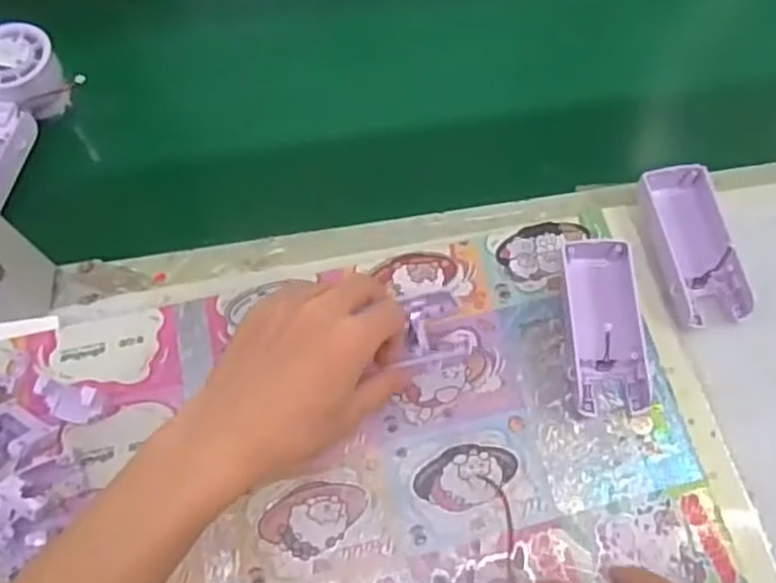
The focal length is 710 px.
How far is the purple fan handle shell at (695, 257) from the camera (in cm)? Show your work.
Endpoints: (662, 168), (721, 325)
Real size ~ 11.0 cm
Size in pixels = sqrt((721 - 662)**2 + (325 - 168)**2) = 168 px
Depth = focal length * real size / size in pixels = 710 * 11.0 / 168 = 46.5 cm
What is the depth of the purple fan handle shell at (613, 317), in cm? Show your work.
Endpoints: (596, 238), (615, 411)
Real size ~ 11.0 cm
Size in pixels = sqrt((615 - 596)**2 + (411 - 238)**2) = 174 px
Depth = focal length * real size / size in pixels = 710 * 11.0 / 174 = 44.9 cm
